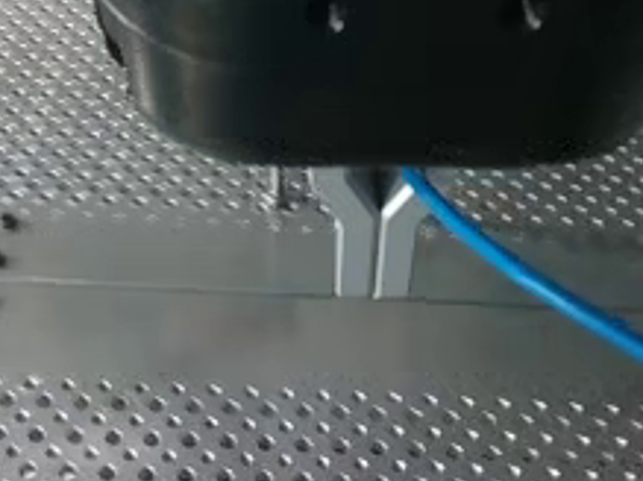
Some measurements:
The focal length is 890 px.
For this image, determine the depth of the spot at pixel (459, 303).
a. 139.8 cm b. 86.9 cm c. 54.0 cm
c
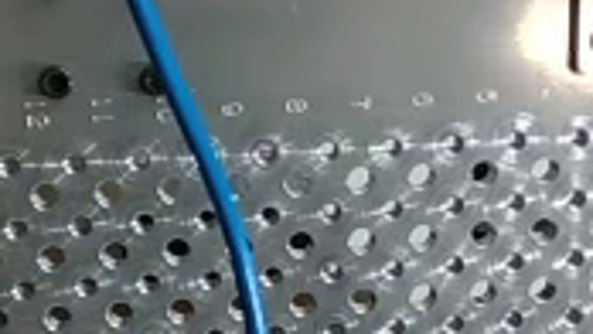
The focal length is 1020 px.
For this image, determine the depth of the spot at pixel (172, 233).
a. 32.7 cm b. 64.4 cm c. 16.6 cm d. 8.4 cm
a
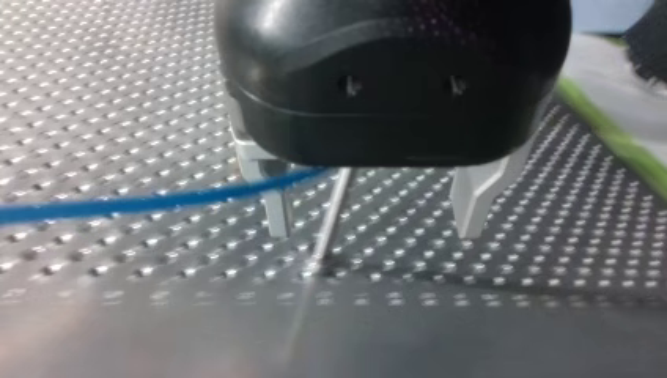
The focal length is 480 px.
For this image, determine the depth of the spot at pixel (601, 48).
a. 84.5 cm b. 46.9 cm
a
